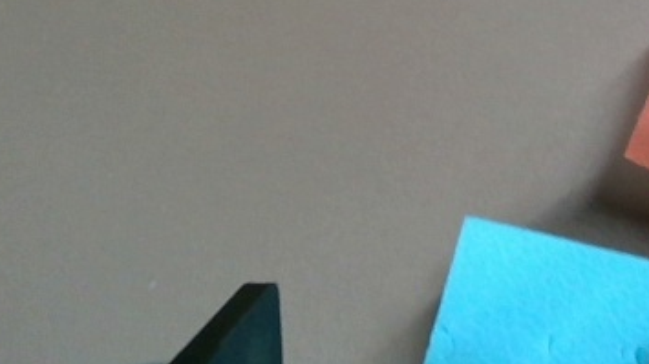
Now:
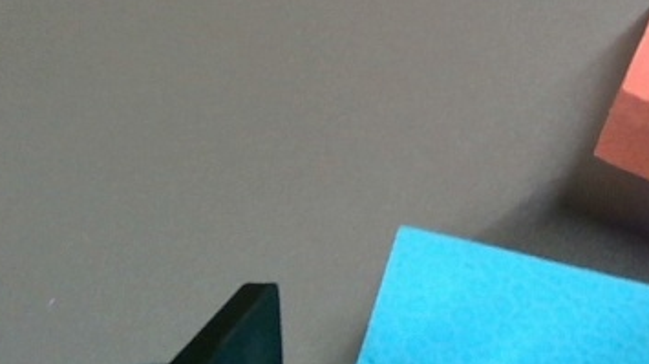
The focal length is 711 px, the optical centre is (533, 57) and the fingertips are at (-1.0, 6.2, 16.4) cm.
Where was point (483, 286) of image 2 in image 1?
[537, 267]
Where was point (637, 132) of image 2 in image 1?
out of view
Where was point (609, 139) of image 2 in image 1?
[638, 143]
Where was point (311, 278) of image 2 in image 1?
[378, 265]
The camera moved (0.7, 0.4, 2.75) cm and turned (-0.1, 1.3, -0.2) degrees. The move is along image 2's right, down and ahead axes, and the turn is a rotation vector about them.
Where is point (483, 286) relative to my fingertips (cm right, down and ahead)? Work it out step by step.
Same point in image 1: (537, 267)
Lens distortion: small
Corrected for the turn = (537, 267) rotated by (0.1, -1.3, 0.2) degrees = (520, 266)
Disparity in x = 520 − 483 = 37 px
Pixels from centre = 520 − 533 = -13 px
Depth = (focal length × move right − pixels from centre × move ahead) / disparity = (711 × 0.7 − (-13) × 2.75) / 37 = (497.7 − (-35.75)) / 37 = 533.45 / 37 = 14.4 cm
Right of the camera = (x − centre x) × depth / focal length = (483 − 533) × 14.4 / 711 = -1.0 cm
Down from the camera = (y − centre y) × depth / focal length = (286 − 57) × 14.4 / 711 = 4.6 cm
Offset = (right, down, depth) − fingertips = (-1.0, 4.6, 14.4) − (-1.0, 6.2, 16.4) = (0.0, -1.6, -2.0) cm
If I closed now, would that point be between the fingertips? maybe
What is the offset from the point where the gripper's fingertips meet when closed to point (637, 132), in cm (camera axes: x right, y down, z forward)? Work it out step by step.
Same point in image 1: out of view, so can't triangulate
Depth by eye ≈ 18.2 cm
Right of the camera = (x − centre x) × depth / focal length = (637 − 533) × 18.2 / 711 = 2.7 cm
Down from the camera = (y − centre y) × depth / focal length = (132 − 57) × 18.2 / 711 = 1.9 cm
Offset = (right, down, depth) − fingertips = (2.7, 1.9, 18.2) − (-1.0, 6.2, 16.4) = (3.7, -4.3, 1.8) cm
If I closed now, would that point be between the fingertips? no
